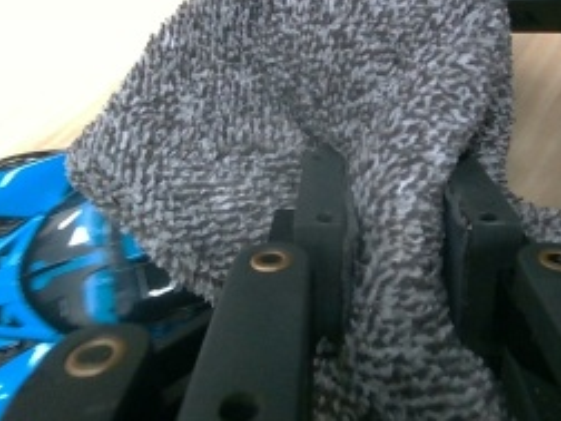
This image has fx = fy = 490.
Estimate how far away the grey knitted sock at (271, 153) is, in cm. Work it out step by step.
Physical size ~ 8.9 cm
Opposite edges: (70, 153), (506, 153)
Size in the image = 506 - 70 = 436 px
Depth = focal length * physical size / size in the image = 490 * 8.9 / 436 = 10.0 cm
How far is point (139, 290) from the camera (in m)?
0.109
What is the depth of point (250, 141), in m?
0.100
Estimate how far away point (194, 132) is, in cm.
9.8
